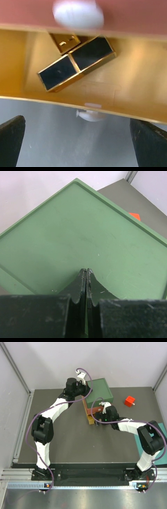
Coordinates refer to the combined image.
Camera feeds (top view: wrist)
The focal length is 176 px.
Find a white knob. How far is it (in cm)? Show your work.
Position in the image: (91, 116)
Edge pixels: (76, 113), (103, 118)
Size in the image = √((103 − 76)² + (118 − 113)²) = 27 px
Real size ≈ 3.0 cm
Distance = focal length × real size ÷ size in the image = 176 × 3.0 ÷ 27 = 19.6 cm
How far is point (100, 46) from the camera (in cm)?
16.2
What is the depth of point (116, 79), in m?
0.182
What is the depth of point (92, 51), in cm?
16.3
